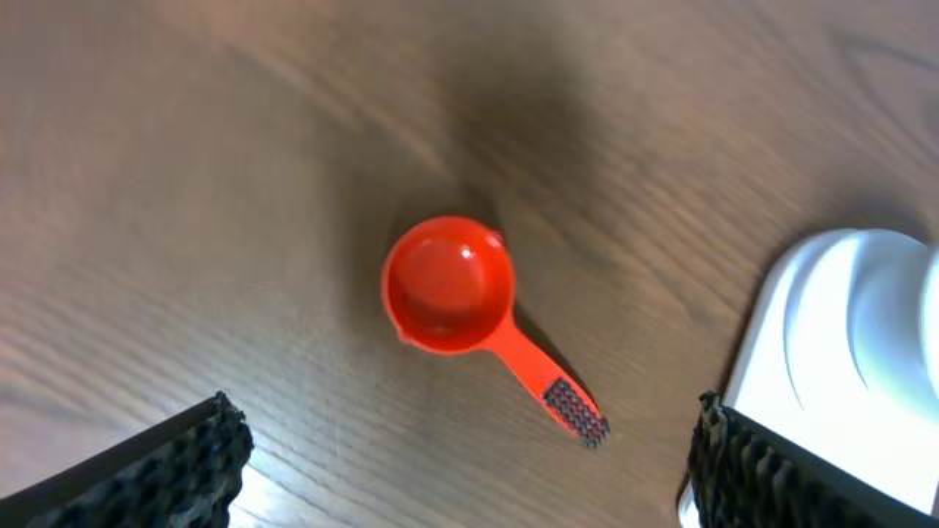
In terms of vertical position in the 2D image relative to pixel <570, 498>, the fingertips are further up.
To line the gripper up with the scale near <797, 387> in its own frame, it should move 18.6 cm right and 11.1 cm down.
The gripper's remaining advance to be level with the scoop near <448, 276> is 15.7 cm.
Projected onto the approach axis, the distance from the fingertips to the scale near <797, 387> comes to 14.2 cm.
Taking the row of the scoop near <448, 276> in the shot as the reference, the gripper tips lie below it.
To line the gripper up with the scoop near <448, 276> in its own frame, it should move 1.3 cm left and 4.7 cm down.
